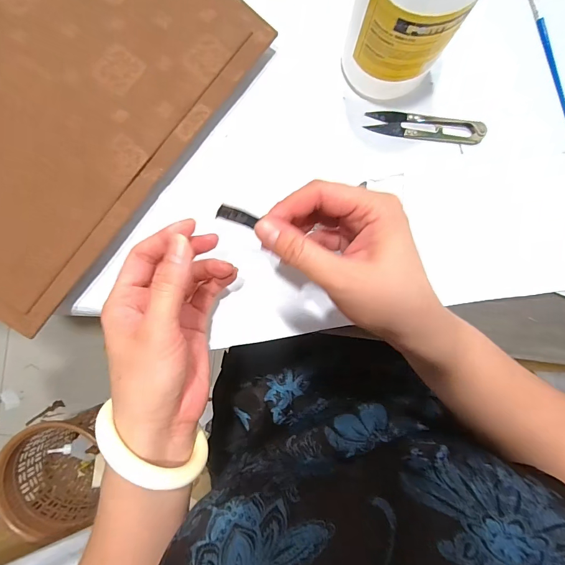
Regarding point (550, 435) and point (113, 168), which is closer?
point (550, 435)

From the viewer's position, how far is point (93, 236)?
0.298m

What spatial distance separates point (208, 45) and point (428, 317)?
277 mm

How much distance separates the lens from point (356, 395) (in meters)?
0.381

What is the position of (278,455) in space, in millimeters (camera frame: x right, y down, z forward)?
(-3, 135, 277)

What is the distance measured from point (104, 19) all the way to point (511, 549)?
438mm

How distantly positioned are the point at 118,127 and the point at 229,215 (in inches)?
5.74

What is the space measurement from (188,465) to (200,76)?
0.996 feet

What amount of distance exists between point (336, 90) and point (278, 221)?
0.180m

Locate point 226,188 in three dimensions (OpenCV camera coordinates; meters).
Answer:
(-0.052, -0.088, 0.332)

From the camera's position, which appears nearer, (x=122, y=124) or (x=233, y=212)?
(x=233, y=212)

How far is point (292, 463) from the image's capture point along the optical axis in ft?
0.863

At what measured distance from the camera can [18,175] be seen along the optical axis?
0.289 m

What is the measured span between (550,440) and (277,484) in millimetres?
194

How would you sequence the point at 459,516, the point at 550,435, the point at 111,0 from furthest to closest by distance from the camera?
1. the point at 111,0
2. the point at 550,435
3. the point at 459,516

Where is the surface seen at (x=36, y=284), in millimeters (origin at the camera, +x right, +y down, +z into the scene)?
(-206, 1, 296)

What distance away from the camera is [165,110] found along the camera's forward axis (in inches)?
11.59

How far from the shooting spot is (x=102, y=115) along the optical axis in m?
0.284

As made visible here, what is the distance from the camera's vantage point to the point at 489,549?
17.4 cm

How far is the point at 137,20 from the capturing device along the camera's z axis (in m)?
0.287

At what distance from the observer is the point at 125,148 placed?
289mm

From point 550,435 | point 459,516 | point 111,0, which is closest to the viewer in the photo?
point 459,516
